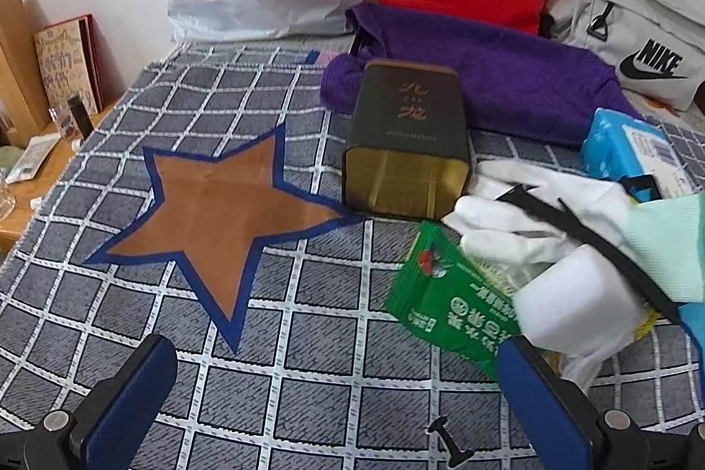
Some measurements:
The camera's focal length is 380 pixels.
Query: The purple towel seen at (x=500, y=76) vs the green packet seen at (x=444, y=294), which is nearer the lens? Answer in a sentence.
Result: For the purple towel seen at (x=500, y=76) versus the green packet seen at (x=444, y=294), closer to the camera is the green packet.
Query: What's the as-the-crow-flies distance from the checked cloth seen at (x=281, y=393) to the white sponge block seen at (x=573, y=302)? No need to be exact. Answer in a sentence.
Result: As the crow flies, the checked cloth seen at (x=281, y=393) to the white sponge block seen at (x=573, y=302) is 15 cm.
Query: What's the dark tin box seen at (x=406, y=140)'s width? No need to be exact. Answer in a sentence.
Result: From the image, the width of the dark tin box seen at (x=406, y=140) is estimated at 8 cm.
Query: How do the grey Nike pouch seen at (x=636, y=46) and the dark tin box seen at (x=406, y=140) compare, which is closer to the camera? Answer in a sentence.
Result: Of the two, the grey Nike pouch seen at (x=636, y=46) and the dark tin box seen at (x=406, y=140), the one nearest the camera is the dark tin box.
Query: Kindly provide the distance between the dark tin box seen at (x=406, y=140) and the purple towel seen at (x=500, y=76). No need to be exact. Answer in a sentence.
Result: The estimated distance from the purple towel seen at (x=500, y=76) to the dark tin box seen at (x=406, y=140) is 26 cm.
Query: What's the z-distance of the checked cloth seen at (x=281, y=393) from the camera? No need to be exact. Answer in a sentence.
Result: The z-distance from the camera to the checked cloth seen at (x=281, y=393) is 19 cm.
